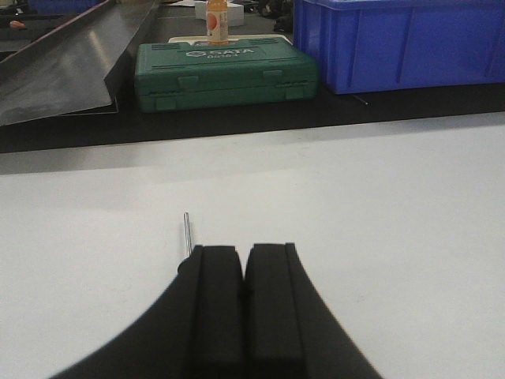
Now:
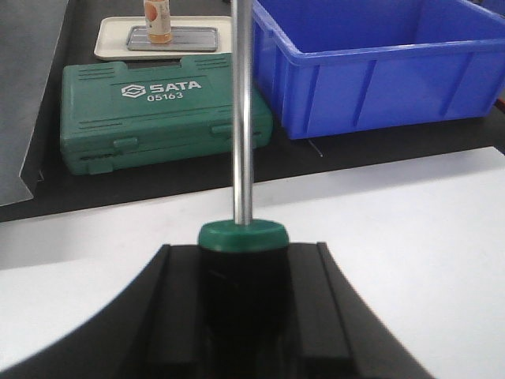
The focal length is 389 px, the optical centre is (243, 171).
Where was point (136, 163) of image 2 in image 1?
[195, 104]
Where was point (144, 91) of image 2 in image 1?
[204, 54]
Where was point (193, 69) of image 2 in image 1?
[247, 43]
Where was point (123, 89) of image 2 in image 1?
[187, 53]
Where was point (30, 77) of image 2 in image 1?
[110, 61]
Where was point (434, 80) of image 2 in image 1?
[473, 35]
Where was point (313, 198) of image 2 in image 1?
[360, 137]
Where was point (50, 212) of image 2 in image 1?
[120, 140]
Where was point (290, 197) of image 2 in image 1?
[337, 136]
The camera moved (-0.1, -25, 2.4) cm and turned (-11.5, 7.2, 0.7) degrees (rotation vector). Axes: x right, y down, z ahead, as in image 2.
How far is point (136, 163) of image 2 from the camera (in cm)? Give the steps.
Same point in image 1: (195, 104)
Lens distortion: small
Without the rotation = (195, 104) rotated by (11.5, -7.2, -0.7) degrees = (138, 18)
Shift in y = 18 − 163 = -145 px
Pixels from centre = 18 − 171 = -153 px
Depth = (focal length × move down − pixels from centre × move ahead) / shift = (389 × (-25) − (-153) × 2.4) / (-145) = (-9725 − (-367.2)) / (-145) = -9357.8 / (-145) = 64.5 cm
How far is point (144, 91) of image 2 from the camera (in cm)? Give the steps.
Same point in image 1: (204, 54)
Lens distortion: small
Without the rotation = (204, 54) rotated by (11.5, -7.2, -0.7) degrees = (146, -41)
Shift in y = -41 − 91 = -132 px
Pixels from centre = -41 − 171 = -212 px
Depth = (focal length × move down − pixels from centre × move ahead) / shift = (389 × (-25) − (-212) × 2.4) / (-132) = (-9725 − (-508.8)) / (-132) = -9216.2 / (-132) = 69.8 cm
